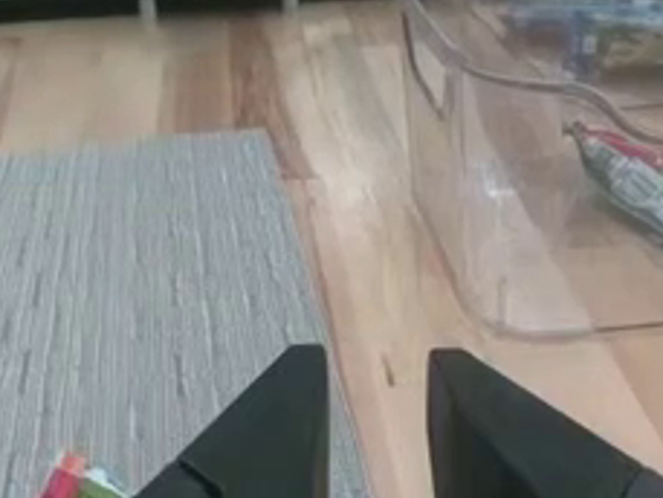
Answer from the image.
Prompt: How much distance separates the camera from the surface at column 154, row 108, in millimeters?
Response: 552 mm

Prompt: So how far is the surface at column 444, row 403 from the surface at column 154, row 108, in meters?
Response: 0.479 m

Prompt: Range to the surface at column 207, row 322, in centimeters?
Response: 37.0 cm

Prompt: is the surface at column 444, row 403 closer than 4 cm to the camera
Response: no

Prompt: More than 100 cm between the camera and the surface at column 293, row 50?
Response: no

